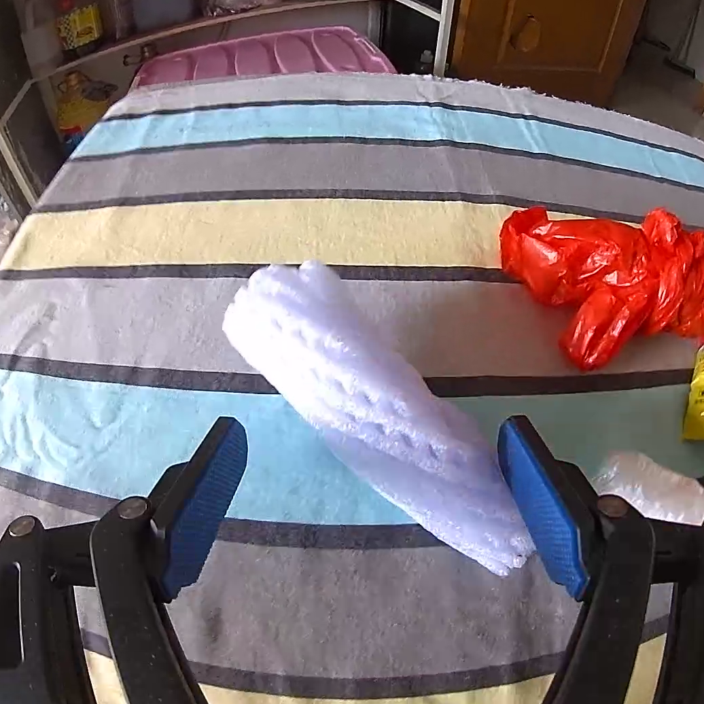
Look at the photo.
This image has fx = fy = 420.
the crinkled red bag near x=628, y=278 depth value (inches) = 5.4
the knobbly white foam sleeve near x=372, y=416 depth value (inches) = 4.3
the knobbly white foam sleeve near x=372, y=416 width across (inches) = 1.3
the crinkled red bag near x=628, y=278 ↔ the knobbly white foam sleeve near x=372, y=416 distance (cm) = 10.8
